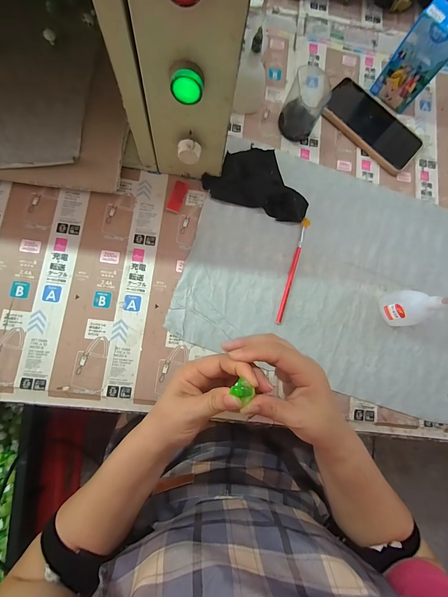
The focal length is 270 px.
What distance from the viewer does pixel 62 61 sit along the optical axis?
36.3 centimetres

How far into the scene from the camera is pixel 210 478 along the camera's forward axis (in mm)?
347

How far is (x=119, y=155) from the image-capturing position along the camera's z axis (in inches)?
13.97

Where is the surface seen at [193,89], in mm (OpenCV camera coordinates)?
(-26, -180, 236)

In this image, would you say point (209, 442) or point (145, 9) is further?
point (209, 442)

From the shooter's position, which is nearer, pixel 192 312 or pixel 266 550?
pixel 266 550

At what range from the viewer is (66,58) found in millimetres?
364

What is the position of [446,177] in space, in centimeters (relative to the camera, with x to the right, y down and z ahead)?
(34.6, -18.8, 42.5)

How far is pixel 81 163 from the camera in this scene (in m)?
0.346

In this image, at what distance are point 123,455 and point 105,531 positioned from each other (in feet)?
0.227

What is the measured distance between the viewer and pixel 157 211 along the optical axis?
366 mm

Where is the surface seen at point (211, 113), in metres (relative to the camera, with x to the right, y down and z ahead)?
(-0.013, -0.185, 0.273)

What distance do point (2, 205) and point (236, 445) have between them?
0.447 metres

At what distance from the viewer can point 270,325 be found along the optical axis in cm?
35.4

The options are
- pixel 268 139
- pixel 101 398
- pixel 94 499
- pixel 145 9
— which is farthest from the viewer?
pixel 268 139

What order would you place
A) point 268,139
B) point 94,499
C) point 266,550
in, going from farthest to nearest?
1. point 268,139
2. point 94,499
3. point 266,550

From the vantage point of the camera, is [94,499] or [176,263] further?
[176,263]

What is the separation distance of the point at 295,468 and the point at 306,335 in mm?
209

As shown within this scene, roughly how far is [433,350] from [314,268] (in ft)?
0.642

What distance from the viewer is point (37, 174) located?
33.7cm

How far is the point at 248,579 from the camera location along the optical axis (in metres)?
0.191

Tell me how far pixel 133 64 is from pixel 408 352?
0.443 m

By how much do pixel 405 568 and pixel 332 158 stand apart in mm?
490
